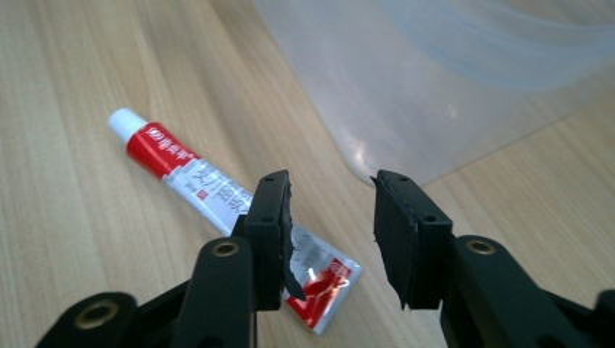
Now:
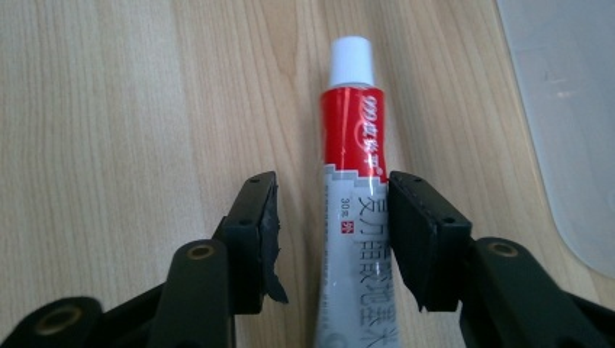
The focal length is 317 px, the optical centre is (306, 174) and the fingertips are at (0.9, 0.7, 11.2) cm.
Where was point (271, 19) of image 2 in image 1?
[129, 86]
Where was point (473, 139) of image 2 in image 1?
[282, 128]
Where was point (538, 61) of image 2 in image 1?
[314, 74]
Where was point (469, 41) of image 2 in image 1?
[266, 72]
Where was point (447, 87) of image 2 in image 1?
[258, 101]
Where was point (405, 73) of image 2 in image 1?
[227, 99]
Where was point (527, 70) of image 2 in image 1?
[308, 80]
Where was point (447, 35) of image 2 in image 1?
[252, 72]
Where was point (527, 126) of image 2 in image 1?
[316, 112]
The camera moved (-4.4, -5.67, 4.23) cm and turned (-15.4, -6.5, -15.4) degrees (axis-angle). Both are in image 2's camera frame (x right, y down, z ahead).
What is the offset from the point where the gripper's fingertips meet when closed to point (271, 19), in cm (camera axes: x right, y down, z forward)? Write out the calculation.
Same point in image 1: (129, 86)
Lens distortion: small
With the camera's turn undone = (129, 86) rotated by (15.4, 6.5, 15.4) degrees = (196, -52)
Shift in x = 196 - 271 = -75 px
Pixels from centre = 196 - 306 = -110 px
Depth = (focal length * move right - pixels from centre * move ahead) / shift = (317 * (-4.4) - (-110) * 4.23) / (-75) = (-1394.8 - (-465.3)) / (-75) = -929.5 / (-75) = 12.4 cm
Right of the camera = (x - centre x) * depth / focal length = (271 - 306) * 12.4 / 317 = -1.4 cm
Down from the camera = (y - centre y) * depth / focal length = (19 - 174) * 12.4 / 317 = -6.1 cm
From the fingertips = (right, down, depth) - fingertips = (-1.4, -6.1, 12.4) - (0.9, 0.7, 11.2) = (-2.3, -6.8, 1.2) cm
Would closing now pinch that exact spot? no
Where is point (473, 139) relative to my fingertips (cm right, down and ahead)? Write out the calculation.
Same point in image 1: (282, 128)
Lens distortion: small
With the camera's turn undone = (282, 128) rotated by (15.4, 6.5, 15.4) degrees = (344, 36)
Shift in x = 344 - 473 = -129 px
Pixels from centre = 344 - 306 = 38 px
Depth = (focal length * move right - pixels from centre * move ahead) / shift = (317 * (-4.4) - 38 * 4.23) / (-129) = (-1394.8 - 160.74) / (-129) = -1555.54 / (-129) = 12.1 cm
Right of the camera = (x - centre x) * depth / focal length = (473 - 306) * 12.1 / 317 = 6.4 cm
Down from the camera = (y - centre y) * depth / focal length = (139 - 174) * 12.1 / 317 = -1.3 cm
From the fingertips = (right, down, depth) - fingertips = (6.4, -1.3, 12.1) - (0.9, 0.7, 11.2) = (5.5, -2.0, 0.9) cm
Would closing now pinch that exact spot? no
